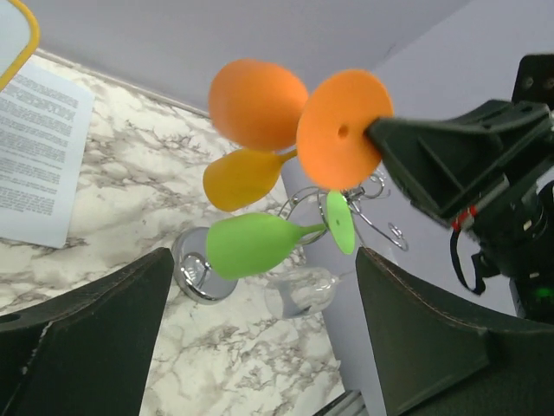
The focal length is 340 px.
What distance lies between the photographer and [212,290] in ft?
2.02

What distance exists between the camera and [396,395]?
0.10m

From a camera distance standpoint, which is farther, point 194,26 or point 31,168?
point 194,26

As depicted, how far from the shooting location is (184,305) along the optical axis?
57.8 cm

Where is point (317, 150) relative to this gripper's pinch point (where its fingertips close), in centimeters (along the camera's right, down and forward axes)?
(3.0, -5.7, 6.2)

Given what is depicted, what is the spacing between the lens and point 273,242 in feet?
1.32

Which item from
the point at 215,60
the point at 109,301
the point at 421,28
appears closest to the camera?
the point at 109,301

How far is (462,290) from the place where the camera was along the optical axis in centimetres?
72.1

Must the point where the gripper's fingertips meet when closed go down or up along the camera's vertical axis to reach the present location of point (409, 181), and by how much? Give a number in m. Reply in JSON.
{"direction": "up", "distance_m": 0.040}

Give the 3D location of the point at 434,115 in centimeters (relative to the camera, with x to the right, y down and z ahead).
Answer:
(35.4, -22.2, 77.4)

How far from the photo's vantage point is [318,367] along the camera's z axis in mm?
779

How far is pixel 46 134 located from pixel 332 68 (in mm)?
629

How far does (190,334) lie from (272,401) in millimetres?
219

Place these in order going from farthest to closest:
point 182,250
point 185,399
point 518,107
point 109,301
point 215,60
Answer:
point 215,60 > point 182,250 > point 185,399 > point 518,107 > point 109,301

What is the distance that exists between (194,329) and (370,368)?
49.0 cm

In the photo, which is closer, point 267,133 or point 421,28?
point 267,133

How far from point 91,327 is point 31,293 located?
0.43 meters

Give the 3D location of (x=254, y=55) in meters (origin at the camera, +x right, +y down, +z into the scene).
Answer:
(-0.055, -0.333, 0.716)

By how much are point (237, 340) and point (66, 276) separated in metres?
0.32

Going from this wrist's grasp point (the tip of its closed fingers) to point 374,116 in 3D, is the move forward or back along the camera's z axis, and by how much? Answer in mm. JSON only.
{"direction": "forward", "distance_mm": 71}

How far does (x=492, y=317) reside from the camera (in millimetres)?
74

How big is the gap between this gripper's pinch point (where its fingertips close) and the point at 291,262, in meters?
0.72

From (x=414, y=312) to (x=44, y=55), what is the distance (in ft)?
2.31

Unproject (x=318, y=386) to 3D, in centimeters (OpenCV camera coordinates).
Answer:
(8.6, 38.9, 75.5)

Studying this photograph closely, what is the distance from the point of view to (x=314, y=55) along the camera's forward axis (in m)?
0.77

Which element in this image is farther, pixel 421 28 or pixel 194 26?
pixel 421 28

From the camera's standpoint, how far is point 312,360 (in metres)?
0.77
